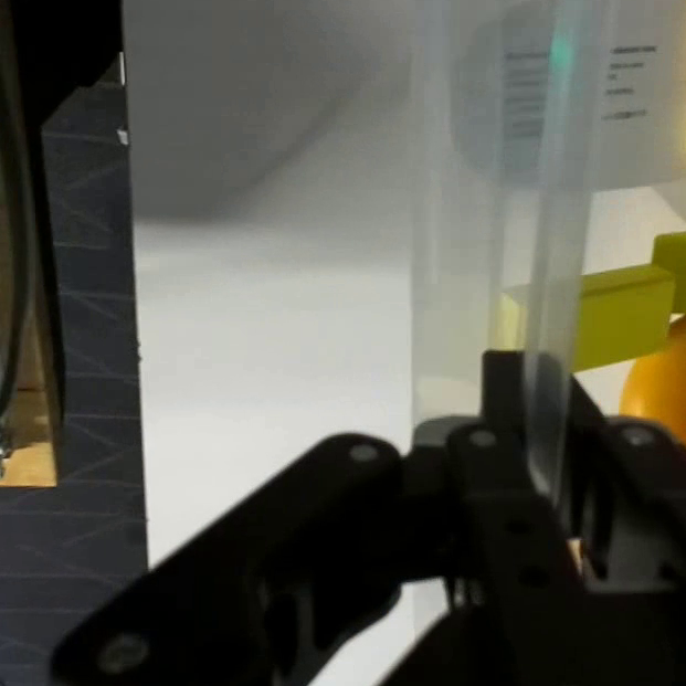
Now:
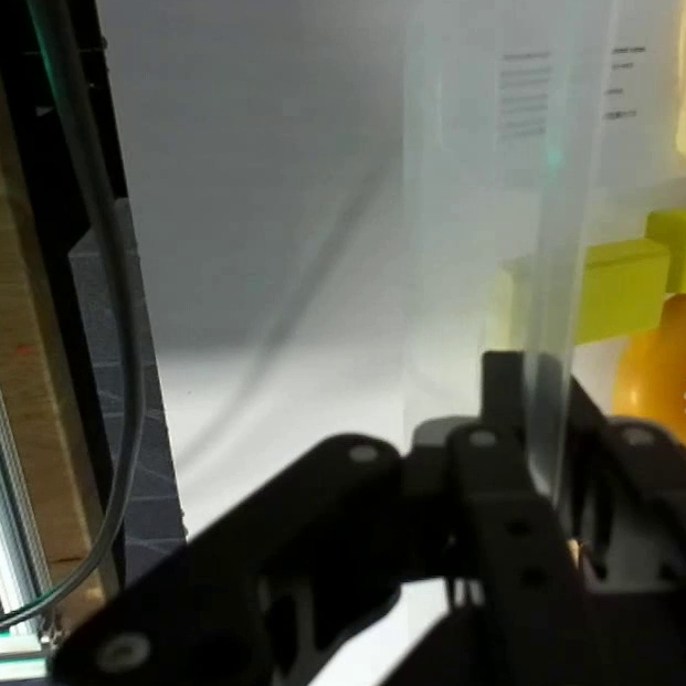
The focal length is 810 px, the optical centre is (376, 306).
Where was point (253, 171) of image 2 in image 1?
[225, 87]
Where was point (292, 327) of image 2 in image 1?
[241, 207]
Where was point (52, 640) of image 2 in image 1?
[4, 453]
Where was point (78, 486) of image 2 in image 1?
[38, 328]
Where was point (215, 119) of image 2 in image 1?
[201, 44]
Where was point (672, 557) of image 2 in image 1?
on the gripper
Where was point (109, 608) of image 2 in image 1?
on the gripper
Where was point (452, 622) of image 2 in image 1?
on the gripper
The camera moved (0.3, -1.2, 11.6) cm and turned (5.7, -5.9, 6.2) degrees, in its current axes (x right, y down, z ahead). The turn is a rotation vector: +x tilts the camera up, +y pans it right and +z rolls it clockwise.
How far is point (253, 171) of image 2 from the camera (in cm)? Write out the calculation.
Match in image 1: (225, 87)
Lens distortion: small
With the camera's turn undone = (225, 87) rotated by (-5.7, 5.9, -6.2) degrees = (294, 186)
Disparity in x = 294 − 253 = 41 px
Pixels from centre = 294 − 376 = -82 px
Depth = (focal length × move right − pixels from centre × move ahead) / disparity = (810 × 0.3 − (-82) × 11.6) / 41 = (243 − (-951.2)) / 41 = 1194.2 / 41 = 29.1 cm
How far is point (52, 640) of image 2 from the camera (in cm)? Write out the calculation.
Match in image 1: (4, 453)
Lens distortion: small
With the camera's turn undone = (4, 453) rotated by (-5.7, 5.9, -6.2) degrees = (115, 565)
Disparity in y = 565 − 640 = -75 px
Pixels from centre = 565 − 306 = 259 px
Depth = (focal length × move down − pixels from centre × move ahead) / disparity = (810 × (-1.2) − 259 × 11.6) / (-75) = (-972 − 3004.4) / (-75) = -3976.4 / (-75) = 53.0 cm
